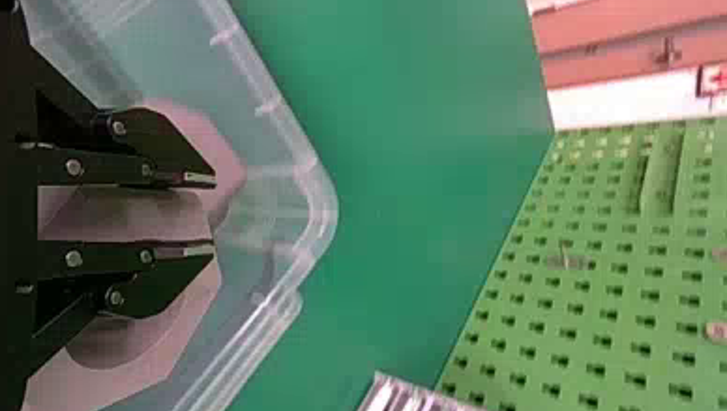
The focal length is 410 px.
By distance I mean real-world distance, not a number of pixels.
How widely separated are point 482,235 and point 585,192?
0.894ft

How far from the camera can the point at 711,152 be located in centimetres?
77.9

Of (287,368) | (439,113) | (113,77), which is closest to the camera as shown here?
(113,77)

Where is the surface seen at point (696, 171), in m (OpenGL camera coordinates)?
(0.648, 0.066, -0.761)

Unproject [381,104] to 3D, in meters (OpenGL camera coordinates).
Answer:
(0.025, 0.140, -0.562)

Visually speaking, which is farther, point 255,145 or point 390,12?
point 390,12

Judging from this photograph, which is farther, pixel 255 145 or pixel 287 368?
pixel 287 368

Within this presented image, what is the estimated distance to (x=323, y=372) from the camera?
48.7 centimetres

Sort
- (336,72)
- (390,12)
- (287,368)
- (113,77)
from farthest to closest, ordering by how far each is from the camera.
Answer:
(390,12) > (336,72) > (287,368) > (113,77)

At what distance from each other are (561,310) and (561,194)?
31.3cm

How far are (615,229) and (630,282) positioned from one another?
128 millimetres

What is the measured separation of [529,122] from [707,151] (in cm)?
35.1

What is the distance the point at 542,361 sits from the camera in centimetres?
61.6

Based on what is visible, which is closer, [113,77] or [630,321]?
[113,77]

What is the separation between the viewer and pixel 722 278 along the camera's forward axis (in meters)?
0.59

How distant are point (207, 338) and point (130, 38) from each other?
212 millimetres

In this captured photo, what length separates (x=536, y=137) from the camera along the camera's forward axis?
3.201ft

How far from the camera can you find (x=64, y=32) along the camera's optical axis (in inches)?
11.59

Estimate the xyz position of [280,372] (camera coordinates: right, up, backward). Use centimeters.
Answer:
(-9.1, -18.3, -44.2)

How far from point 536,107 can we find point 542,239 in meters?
0.35

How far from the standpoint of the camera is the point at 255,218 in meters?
0.34

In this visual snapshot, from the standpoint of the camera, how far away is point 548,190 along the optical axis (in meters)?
0.91

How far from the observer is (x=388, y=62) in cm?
57.2
